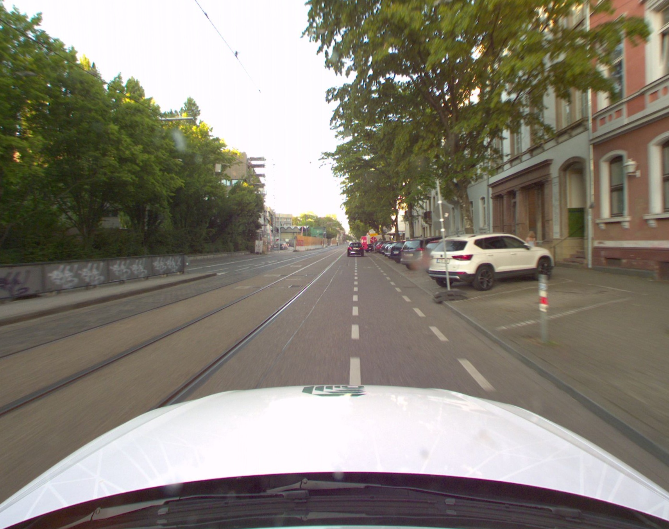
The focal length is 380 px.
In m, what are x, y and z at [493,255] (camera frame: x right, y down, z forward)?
(4.61, -0.26, 11.14)

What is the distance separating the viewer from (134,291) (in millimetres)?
11578

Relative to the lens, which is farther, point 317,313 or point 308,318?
point 317,313

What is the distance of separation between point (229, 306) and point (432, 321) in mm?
4516

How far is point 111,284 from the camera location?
13140mm

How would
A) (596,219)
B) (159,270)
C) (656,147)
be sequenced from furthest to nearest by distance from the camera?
(159,270), (596,219), (656,147)

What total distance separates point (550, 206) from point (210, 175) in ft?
99.7

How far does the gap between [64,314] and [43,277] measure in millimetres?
3248

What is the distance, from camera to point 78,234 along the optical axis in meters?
25.0

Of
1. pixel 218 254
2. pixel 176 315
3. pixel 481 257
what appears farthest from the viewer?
pixel 218 254

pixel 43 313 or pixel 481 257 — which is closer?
pixel 43 313

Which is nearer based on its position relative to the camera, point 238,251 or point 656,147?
point 656,147

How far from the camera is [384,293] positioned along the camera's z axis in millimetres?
10820

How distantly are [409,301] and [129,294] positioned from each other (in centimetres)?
826

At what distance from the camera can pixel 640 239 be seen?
11892 mm

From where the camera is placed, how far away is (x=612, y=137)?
42.2ft

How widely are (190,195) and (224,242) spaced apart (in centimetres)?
1035

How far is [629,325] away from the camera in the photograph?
5934 mm

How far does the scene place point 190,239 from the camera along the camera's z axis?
120 ft

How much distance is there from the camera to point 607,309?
728 cm

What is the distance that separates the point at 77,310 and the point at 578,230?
18017 mm

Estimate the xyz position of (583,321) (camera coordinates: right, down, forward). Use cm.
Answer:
(413, 92, 646)

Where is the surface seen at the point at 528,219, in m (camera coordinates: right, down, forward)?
(10.20, -2.36, 20.06)
